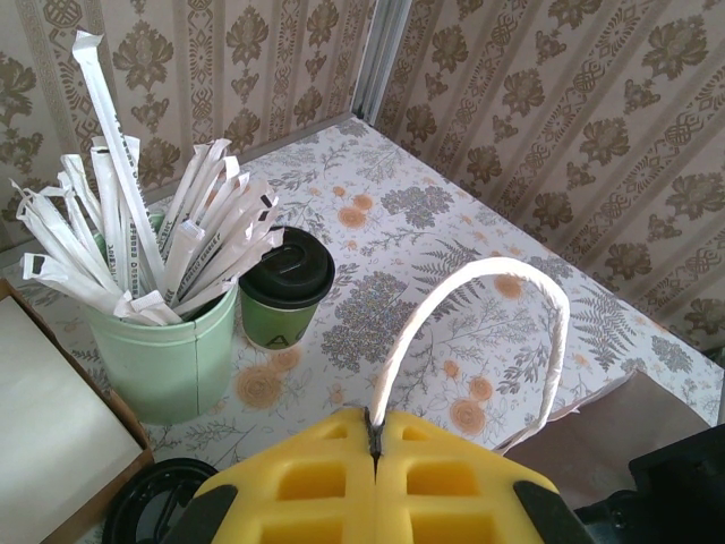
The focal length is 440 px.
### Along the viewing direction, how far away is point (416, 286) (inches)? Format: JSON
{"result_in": 22.5}

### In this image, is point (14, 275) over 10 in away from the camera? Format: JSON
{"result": true}

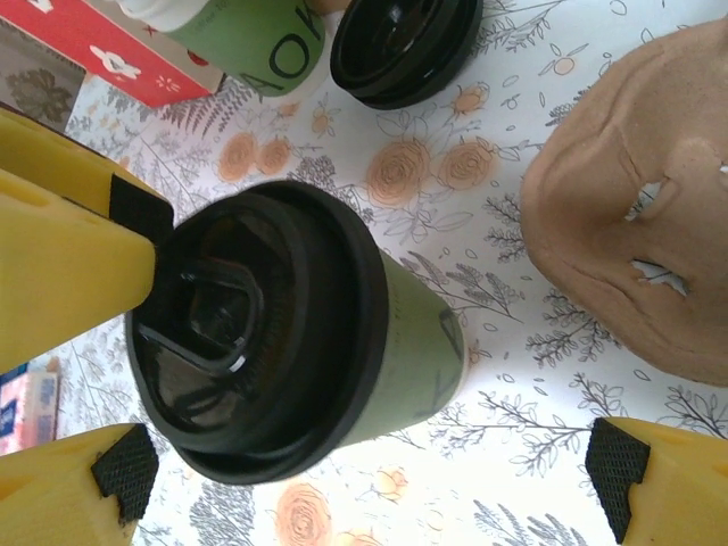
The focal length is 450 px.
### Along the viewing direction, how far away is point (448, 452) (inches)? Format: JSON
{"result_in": 7.8}

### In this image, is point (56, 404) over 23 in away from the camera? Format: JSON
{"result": false}

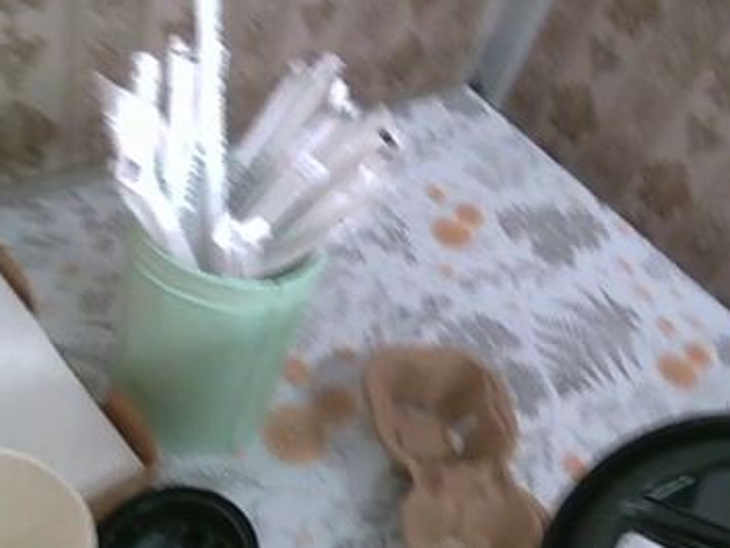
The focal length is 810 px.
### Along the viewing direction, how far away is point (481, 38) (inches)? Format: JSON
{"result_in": 38.1}

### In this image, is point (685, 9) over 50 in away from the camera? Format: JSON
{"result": false}

